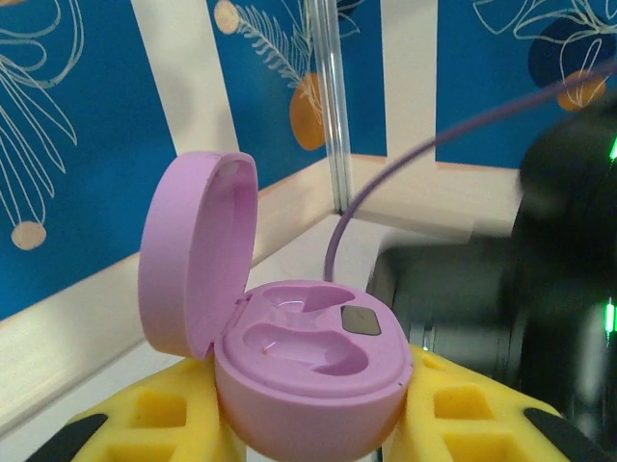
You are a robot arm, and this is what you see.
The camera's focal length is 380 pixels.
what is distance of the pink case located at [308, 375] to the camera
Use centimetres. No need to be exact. 6 centimeters
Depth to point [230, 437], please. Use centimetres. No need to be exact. 7 centimeters
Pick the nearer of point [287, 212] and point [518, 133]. Point [518, 133]
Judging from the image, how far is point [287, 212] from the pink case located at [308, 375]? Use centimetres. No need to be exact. 77 centimeters
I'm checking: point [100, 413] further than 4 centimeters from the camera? Yes
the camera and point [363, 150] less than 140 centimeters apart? Yes
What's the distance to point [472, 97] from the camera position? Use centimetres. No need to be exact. 68 centimeters
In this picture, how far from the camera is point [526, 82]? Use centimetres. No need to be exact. 61 centimeters
